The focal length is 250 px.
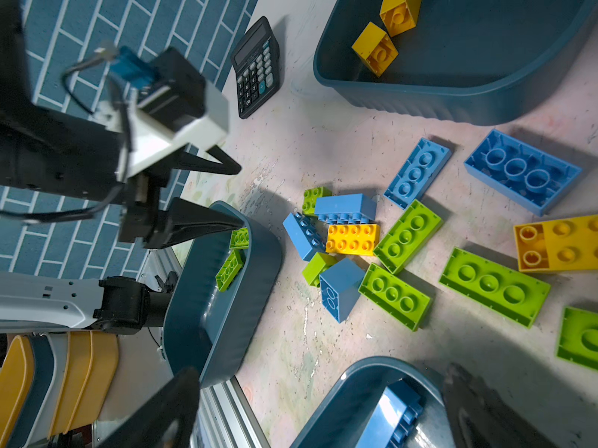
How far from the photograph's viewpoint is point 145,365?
0.61 m

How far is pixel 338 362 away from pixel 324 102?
332 millimetres

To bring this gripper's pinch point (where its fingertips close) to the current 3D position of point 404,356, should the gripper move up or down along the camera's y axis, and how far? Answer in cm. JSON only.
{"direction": "down", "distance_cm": 5.7}

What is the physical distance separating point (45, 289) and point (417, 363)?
1.579 ft

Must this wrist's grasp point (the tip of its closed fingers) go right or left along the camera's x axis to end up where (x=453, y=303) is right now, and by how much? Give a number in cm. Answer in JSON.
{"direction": "right", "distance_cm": 12.4}

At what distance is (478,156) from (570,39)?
0.261ft

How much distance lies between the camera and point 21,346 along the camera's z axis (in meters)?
0.63

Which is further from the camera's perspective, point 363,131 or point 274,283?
point 274,283

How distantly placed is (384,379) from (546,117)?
0.786ft

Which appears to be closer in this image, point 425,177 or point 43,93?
point 425,177

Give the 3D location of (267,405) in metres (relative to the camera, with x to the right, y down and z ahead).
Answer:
(-0.039, 0.218, 0.318)

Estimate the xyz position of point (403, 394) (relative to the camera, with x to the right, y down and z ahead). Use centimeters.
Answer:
(8.2, 12.6, 18.7)

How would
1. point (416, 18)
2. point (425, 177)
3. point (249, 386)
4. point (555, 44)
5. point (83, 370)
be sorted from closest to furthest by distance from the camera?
point (555, 44) < point (425, 177) < point (416, 18) < point (249, 386) < point (83, 370)

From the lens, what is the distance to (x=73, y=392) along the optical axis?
665 mm

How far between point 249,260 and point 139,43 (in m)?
0.60

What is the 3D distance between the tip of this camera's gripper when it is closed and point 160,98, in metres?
0.15

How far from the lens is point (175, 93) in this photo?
0.467 feet

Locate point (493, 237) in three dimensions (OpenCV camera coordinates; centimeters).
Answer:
(15.8, 1.0, 19.3)

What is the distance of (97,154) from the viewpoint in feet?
0.61

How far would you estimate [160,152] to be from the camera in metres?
0.17

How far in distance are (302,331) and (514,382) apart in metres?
0.21

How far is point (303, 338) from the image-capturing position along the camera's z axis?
0.994 ft

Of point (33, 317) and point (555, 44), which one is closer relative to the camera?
point (555, 44)

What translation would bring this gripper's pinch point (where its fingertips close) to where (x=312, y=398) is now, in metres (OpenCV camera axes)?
(0.010, 0.129, 0.183)

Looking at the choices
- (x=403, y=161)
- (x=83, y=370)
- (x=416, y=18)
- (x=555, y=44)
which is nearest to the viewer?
(x=555, y=44)

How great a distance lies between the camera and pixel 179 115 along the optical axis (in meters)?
0.15

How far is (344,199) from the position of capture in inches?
10.67
